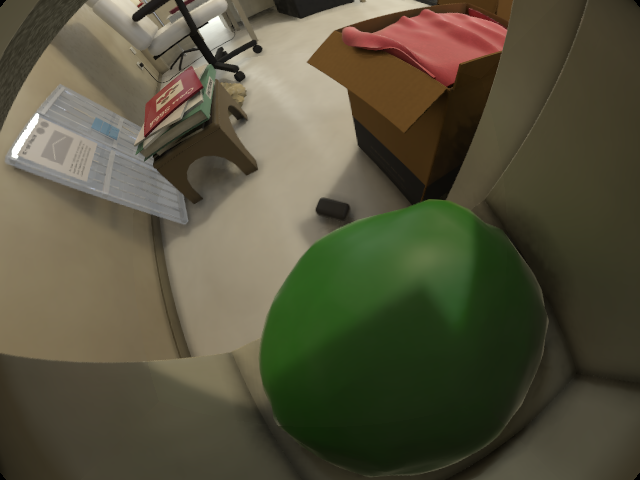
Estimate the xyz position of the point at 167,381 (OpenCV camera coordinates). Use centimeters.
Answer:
(-14.6, 13.5, 16.7)

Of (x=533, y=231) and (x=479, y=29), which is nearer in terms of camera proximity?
(x=533, y=231)

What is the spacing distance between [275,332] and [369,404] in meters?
0.123

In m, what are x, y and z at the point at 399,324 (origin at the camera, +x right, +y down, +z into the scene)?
(0.066, 0.070, 0.183)

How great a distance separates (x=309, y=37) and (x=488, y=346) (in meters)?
1.602

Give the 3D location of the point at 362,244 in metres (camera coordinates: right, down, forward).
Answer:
(0.042, 0.004, 0.231)

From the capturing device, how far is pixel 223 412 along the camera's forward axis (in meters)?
0.203

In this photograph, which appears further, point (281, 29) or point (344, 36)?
point (281, 29)

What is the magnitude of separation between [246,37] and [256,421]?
2160 mm

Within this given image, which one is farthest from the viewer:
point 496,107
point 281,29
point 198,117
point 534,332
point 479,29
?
point 281,29

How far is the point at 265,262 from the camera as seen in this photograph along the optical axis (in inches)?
25.75

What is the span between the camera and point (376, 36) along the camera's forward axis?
0.291 metres

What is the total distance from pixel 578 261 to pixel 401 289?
8.14 inches

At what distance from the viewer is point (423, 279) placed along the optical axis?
193 mm

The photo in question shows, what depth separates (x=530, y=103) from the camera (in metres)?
0.142

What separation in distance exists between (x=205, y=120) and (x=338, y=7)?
1677 mm

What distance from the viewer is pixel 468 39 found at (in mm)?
278

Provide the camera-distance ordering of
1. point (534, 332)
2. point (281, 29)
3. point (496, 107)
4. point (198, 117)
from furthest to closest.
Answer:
point (281, 29), point (198, 117), point (496, 107), point (534, 332)

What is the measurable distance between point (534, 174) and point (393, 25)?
0.435m

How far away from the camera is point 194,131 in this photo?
0.563 metres

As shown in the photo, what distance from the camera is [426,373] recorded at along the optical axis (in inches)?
6.39

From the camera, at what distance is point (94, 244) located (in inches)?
18.23

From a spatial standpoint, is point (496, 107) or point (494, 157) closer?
point (496, 107)
